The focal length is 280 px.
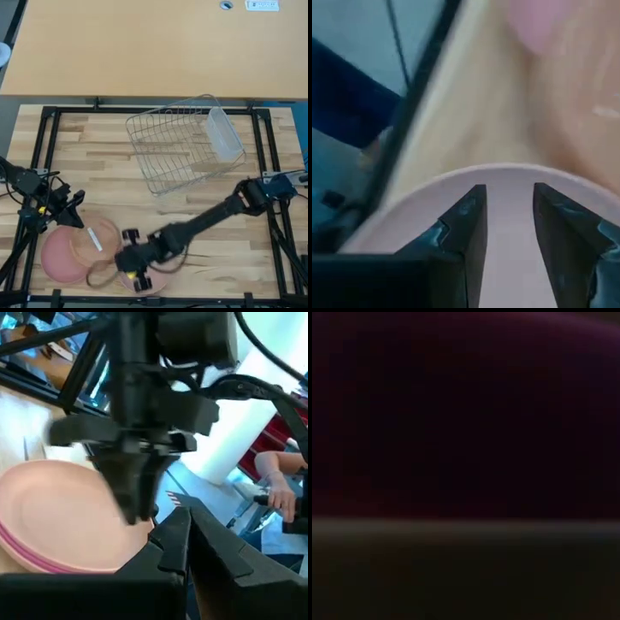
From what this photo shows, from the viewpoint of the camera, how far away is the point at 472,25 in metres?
0.244

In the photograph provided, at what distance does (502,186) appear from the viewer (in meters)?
0.189

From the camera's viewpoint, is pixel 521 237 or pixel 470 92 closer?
pixel 521 237

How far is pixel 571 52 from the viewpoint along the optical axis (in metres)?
0.221

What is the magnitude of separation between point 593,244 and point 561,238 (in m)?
0.016

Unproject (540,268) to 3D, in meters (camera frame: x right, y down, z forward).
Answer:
(0.048, 0.074, 0.176)

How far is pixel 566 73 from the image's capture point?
0.707 ft

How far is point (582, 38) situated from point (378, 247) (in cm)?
22.3

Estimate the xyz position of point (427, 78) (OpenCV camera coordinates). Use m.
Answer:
(-0.031, -0.063, 0.231)

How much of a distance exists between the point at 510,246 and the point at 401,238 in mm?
73

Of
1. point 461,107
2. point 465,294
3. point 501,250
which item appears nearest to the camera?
point 465,294

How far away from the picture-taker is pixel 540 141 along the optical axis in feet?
0.666

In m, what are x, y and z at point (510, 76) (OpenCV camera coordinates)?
(0.037, -0.063, 0.223)

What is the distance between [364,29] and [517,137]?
0.990 meters

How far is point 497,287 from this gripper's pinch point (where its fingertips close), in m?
0.095

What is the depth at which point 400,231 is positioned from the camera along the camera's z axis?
0.189m

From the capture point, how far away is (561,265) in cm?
7.7

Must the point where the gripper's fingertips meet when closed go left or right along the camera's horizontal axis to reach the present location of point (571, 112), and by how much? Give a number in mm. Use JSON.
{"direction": "right", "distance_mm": 64}

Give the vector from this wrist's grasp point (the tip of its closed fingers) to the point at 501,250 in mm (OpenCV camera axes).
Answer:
(7, 46, 73)

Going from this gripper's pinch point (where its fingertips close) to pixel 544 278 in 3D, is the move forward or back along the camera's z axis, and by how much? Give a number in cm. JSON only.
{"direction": "forward", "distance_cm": 6.5}

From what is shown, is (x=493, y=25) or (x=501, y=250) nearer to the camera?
(x=501, y=250)

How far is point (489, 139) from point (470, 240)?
0.477 ft

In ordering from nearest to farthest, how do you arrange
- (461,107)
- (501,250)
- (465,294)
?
(465,294), (501,250), (461,107)

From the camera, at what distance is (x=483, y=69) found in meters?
0.228

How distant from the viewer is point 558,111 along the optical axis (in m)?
0.208
